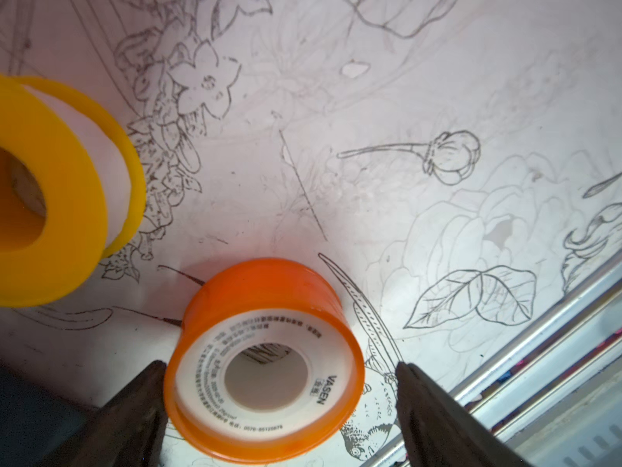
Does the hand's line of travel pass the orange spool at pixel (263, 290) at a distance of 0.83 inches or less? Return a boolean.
False
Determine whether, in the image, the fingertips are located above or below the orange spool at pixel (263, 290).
Below
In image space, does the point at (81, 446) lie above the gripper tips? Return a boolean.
False
